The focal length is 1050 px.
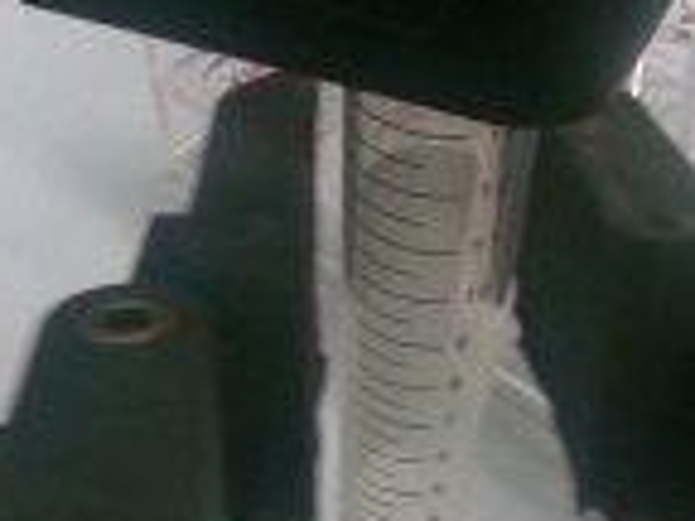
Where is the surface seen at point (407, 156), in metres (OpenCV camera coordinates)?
(0.005, -0.008, 0.083)

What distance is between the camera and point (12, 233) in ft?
0.880

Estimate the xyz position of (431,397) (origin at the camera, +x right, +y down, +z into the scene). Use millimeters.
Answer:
(8, 13, 103)

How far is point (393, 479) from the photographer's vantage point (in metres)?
0.115

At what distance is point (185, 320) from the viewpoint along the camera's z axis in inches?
2.81

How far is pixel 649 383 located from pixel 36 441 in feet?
0.143

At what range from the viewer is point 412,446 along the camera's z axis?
109 millimetres

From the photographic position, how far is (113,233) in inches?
10.52

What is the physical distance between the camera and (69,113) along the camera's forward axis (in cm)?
29.8

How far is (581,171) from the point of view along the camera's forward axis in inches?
3.23

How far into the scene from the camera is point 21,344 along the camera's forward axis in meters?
0.244

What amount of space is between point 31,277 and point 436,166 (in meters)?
0.195

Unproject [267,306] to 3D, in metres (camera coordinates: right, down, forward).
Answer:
(-0.006, 0.003, 0.076)

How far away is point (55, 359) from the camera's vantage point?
0.222ft
